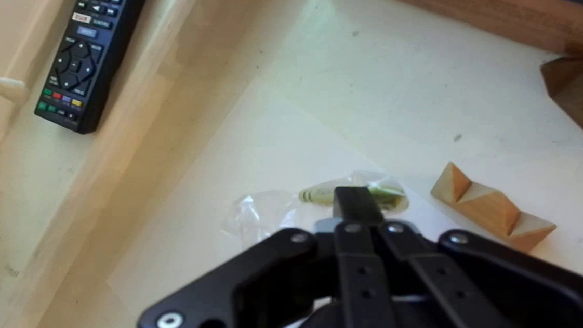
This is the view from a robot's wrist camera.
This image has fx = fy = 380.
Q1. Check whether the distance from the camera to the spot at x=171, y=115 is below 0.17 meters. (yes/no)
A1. no

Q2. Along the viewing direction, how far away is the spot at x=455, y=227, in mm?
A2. about 244 millimeters

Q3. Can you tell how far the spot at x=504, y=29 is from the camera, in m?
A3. about 0.245 meters

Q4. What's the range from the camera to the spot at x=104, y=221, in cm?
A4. about 33.6 centimeters

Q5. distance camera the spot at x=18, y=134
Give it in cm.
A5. about 28.4 centimeters

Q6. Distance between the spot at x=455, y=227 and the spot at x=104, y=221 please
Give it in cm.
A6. about 28.7 centimeters

